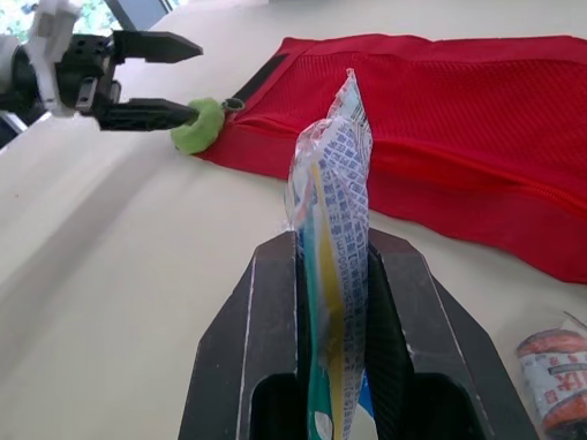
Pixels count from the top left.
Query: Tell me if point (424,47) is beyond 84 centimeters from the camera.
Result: No
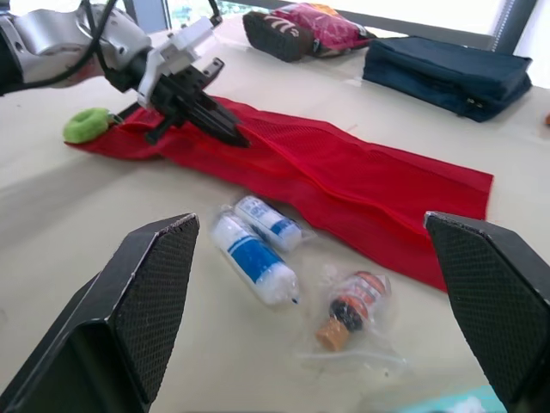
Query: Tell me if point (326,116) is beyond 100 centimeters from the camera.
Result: No
